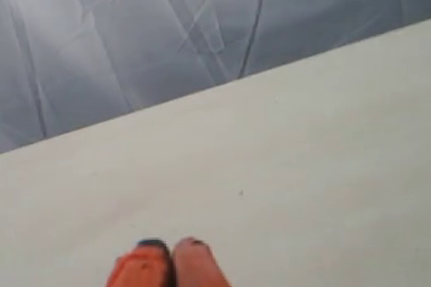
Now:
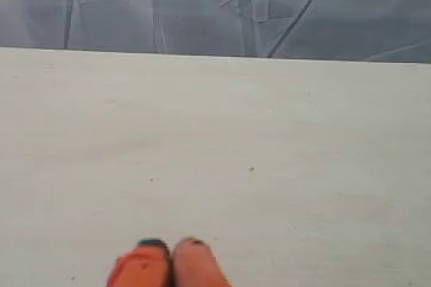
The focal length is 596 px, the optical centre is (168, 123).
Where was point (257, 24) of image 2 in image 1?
[217, 55]
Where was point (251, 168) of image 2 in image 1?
[244, 194]
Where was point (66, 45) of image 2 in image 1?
[45, 135]
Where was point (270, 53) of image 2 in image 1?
[238, 76]
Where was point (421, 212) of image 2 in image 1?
[417, 181]
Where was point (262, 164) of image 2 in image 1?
[253, 186]
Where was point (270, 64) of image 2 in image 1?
[237, 88]
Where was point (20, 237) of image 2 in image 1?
out of view
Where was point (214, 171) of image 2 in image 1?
[208, 209]
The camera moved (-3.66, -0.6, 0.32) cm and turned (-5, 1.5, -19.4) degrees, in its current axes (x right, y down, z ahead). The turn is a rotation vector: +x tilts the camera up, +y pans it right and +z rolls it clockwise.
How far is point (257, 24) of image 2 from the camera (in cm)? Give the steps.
In image 1: (217, 55)
Lens distortion: small
With the camera's turn undone = (217, 55) rotated by (5, -1.5, 19.4) degrees = (231, 21)
Parallax in x = 231 - 257 = -26 px
Pixels from centre = 231 - 168 = 63 px
Depth = (focal length * move right - pixels from centre * move ahead) / parallax = (596 * (-3.66) - 63 * 0.32) / (-26) = (-2181.36 - 20.16) / (-26) = -2201.52 / (-26) = 84.7 cm
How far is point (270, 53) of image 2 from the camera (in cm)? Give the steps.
In image 1: (238, 76)
Lens distortion: small
With the camera's turn undone = (238, 76) rotated by (5, -1.5, 19.4) degrees = (244, 48)
Parallax in x = 244 - 270 = -26 px
Pixels from centre = 244 - 168 = 76 px
Depth = (focal length * move right - pixels from centre * move ahead) / parallax = (596 * (-3.66) - 76 * 0.32) / (-26) = (-2181.36 - 24.32) / (-26) = -2205.68 / (-26) = 84.8 cm
